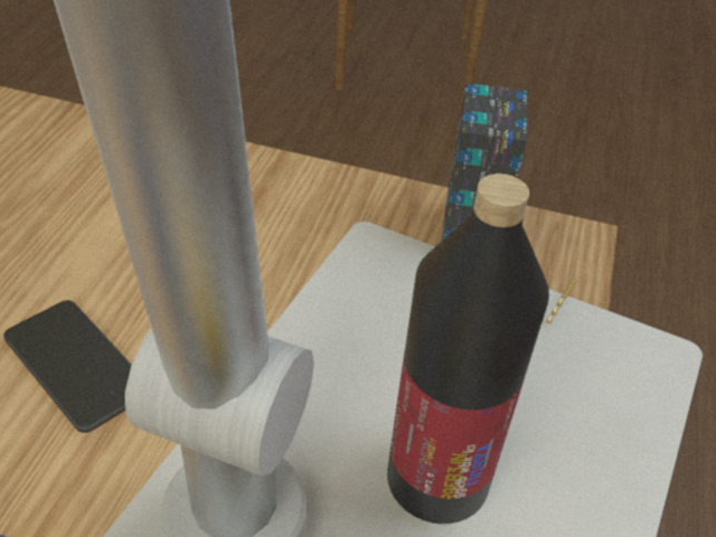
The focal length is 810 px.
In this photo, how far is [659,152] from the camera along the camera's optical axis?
90.14 inches

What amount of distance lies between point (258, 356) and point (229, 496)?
138mm

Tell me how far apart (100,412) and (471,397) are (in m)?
0.347

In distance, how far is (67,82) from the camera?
238.3 centimetres

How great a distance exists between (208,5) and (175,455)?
482mm

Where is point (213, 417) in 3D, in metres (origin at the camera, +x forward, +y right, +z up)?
(0.486, -0.087, -0.089)

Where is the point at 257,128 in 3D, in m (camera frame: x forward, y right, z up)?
(2.268, -0.279, 0.391)

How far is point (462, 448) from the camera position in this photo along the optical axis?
23.05 inches

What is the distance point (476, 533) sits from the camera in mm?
658

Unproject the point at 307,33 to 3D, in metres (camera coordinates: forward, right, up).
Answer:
(2.674, -0.167, 0.774)

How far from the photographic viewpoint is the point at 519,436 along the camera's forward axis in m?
0.727

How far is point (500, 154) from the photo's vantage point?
78.9cm

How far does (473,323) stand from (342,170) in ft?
1.727

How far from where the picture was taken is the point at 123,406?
28.29 inches

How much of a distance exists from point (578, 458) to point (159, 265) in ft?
1.531

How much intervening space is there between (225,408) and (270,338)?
0.184 ft

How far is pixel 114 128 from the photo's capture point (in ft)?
1.071

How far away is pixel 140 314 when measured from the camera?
80.7cm
